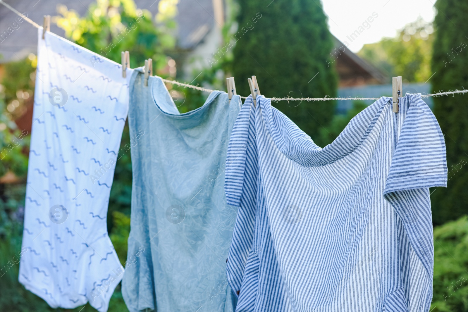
Please estimate the real-world length of the wooden clothespin at pixel column 396, row 92, taking its longest visible dimension. Measure in metres. 0.068 meters.
Estimate the camera's range to the wooden clothespin at pixel column 396, row 92. Measure in metres. 1.145 meters.
What's the as-the-crow-flies distance from the shirt sleeve at pixel column 418, row 151 to the wooden clothespin at pixel column 396, row 92, in metres? 0.120 meters.
